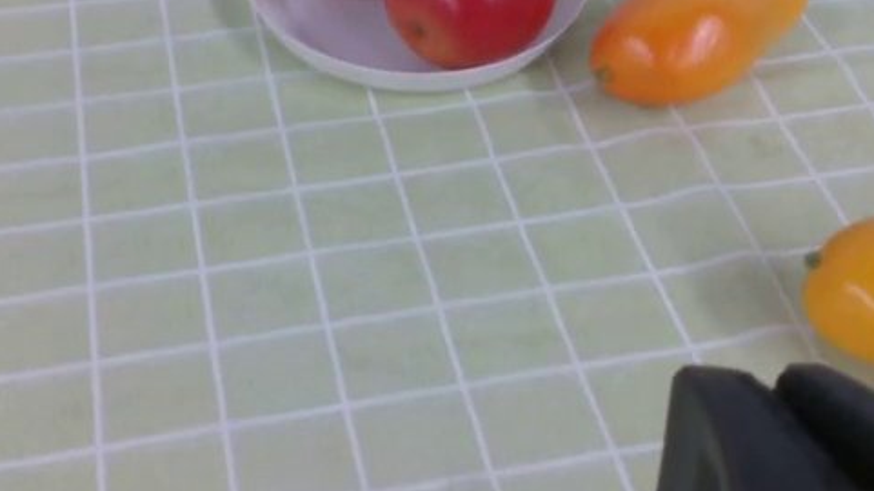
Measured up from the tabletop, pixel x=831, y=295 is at 3.4 cm.
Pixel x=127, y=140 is 0.0 cm above the tabletop.
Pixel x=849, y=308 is 3.5 cm above the tabletop.
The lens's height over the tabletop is 37.2 cm.
